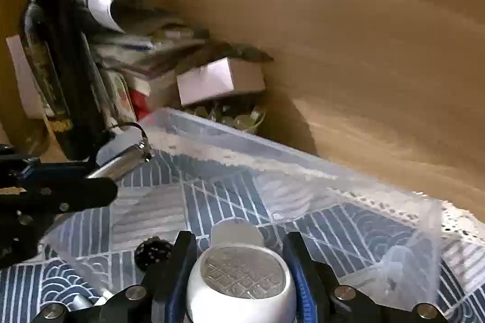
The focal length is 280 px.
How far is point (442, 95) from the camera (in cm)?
20.9
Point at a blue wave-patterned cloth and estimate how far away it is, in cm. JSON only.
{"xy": [203, 198], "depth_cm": 27.0}
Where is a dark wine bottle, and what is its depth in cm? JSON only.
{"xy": [54, 44], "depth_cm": 22.9}
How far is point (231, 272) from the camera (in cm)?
9.3
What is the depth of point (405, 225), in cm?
22.0
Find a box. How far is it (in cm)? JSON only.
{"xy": [225, 77], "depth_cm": 26.2}
